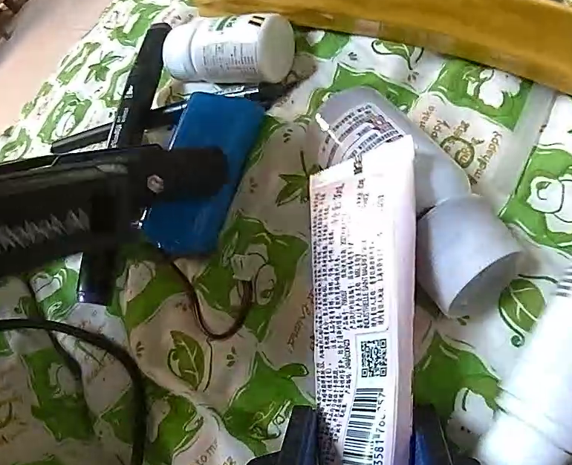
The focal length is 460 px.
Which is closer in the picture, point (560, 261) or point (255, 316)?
point (560, 261)

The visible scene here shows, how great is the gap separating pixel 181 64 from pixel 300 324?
139mm

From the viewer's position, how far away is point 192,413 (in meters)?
0.15

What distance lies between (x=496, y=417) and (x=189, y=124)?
14.7cm

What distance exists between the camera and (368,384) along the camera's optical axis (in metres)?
0.10

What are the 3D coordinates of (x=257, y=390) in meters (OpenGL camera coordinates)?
(-0.010, -0.050, -0.140)

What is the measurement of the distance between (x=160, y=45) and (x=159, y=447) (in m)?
0.18

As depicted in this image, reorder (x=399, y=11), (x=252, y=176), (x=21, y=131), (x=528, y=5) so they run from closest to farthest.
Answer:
1. (x=528, y=5)
2. (x=399, y=11)
3. (x=252, y=176)
4. (x=21, y=131)

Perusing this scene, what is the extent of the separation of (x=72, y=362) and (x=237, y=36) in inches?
6.06

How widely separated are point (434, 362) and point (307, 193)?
76 millimetres

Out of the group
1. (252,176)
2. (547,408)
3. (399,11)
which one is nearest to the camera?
(547,408)

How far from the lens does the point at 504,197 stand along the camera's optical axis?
0.14 m

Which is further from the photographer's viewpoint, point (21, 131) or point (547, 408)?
point (21, 131)

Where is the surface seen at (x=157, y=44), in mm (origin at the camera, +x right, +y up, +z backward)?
(-68, 97, -216)

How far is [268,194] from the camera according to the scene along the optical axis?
0.17m

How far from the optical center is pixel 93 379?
17.0 centimetres

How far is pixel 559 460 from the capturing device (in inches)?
3.11

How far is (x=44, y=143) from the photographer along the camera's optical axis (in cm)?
26.5

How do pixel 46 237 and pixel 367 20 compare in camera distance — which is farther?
pixel 367 20

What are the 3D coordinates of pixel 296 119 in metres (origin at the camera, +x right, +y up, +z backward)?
(0.003, 0.046, -0.183)

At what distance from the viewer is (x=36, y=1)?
2.49m

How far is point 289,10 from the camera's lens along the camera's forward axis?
0.618ft

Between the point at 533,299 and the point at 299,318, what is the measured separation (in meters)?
0.07
